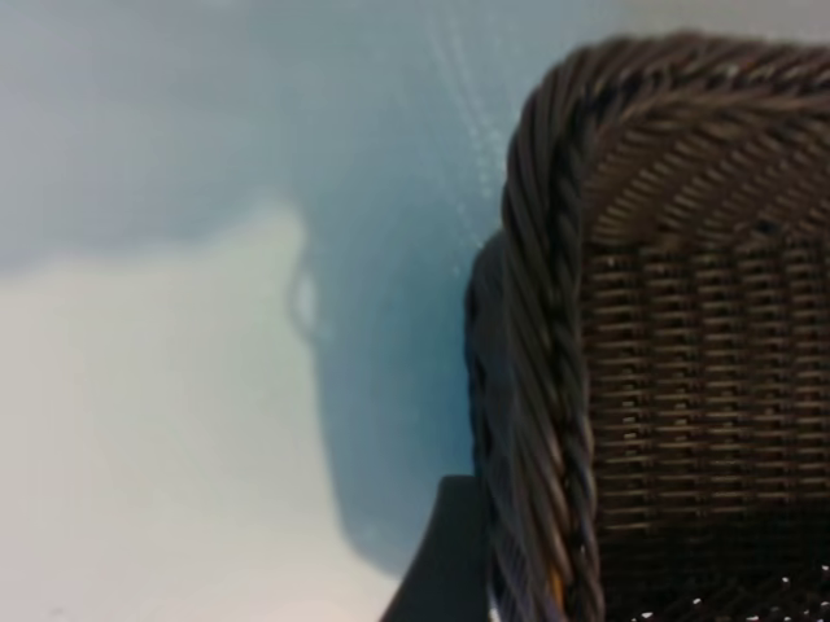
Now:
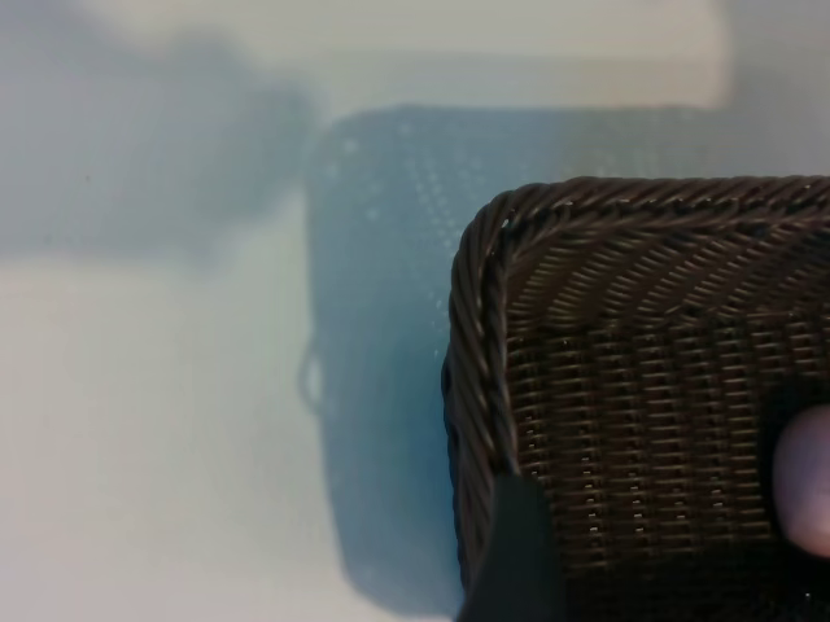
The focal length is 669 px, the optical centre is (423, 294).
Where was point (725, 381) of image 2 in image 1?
[793, 314]
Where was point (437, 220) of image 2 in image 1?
[458, 101]
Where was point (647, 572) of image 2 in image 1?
[693, 534]
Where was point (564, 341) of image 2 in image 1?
[611, 261]
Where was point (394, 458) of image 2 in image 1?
[399, 397]
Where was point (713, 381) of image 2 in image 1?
[780, 313]
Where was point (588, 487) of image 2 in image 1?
[630, 437]
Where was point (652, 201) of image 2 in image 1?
[770, 73]
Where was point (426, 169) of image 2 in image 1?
[445, 32]
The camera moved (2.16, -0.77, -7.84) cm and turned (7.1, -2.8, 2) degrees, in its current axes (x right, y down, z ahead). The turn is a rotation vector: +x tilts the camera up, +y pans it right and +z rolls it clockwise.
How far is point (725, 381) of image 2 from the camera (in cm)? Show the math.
Match in image 1: (793, 314)
Lens distortion: small
Without the rotation = (793, 314) rotated by (-7.1, 2.8, -2) degrees = (843, 385)
Shift in x = 843 - 725 = 118 px
Pixels from centre = 843 - 423 = 420 px
Depth = (focal length * move right - pixels from centre * move ahead) / shift = (669 * 2.16 - 420 * (-7.84)) / 118 = (1445.04 - (-3292.8)) / 118 = 4737.84 / 118 = 40.2 cm
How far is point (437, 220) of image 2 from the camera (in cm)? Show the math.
Match in image 1: (458, 101)
Lens distortion: small
Without the rotation = (458, 101) rotated by (-7.1, 2.8, -2) degrees = (484, 186)
Shift in x = 484 - 437 = 47 px
Pixels from centre = 484 - 423 = 61 px
Depth = (focal length * move right - pixels from centre * move ahead) / shift = (669 * 2.16 - 61 * (-7.84)) / 47 = (1445.04 - (-478.24)) / 47 = 1923.28 / 47 = 40.9 cm
